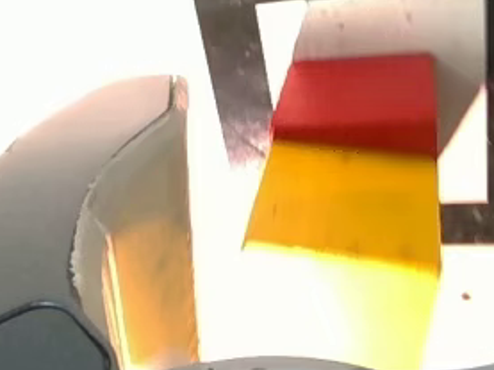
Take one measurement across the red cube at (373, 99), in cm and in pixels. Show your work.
Physical size ≈ 4.2 cm
Edge pixels: (282, 89), (438, 107)
Apparent size = √((438 - 282)² + (107 - 89)²) = 157 px
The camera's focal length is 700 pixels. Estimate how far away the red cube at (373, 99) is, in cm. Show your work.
Distance = focal length × physical size / apparent size = 700 × 4.2 / 157 = 18.7 cm
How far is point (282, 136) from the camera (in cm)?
17.8
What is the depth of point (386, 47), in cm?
19.6
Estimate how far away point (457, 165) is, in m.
0.209
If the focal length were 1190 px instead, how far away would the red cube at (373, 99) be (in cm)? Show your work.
Distance = focal length × physical size / apparent size = 1190 × 4.2 / 157 = 31.8 cm
